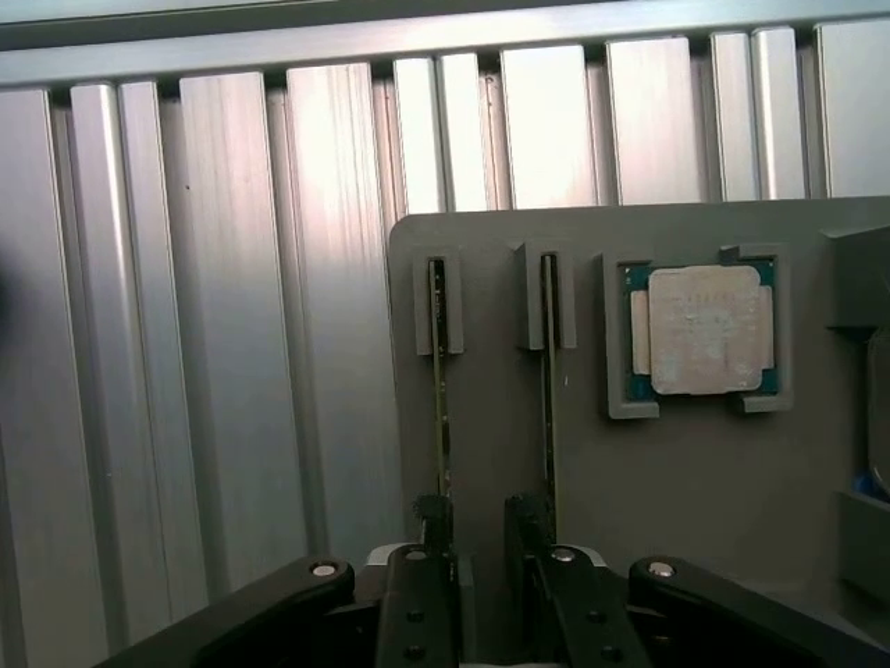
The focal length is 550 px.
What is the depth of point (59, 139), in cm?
20.5
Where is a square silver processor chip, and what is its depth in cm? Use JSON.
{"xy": [705, 313], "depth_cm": 18.4}
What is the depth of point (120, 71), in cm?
20.2
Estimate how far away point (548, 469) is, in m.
0.191
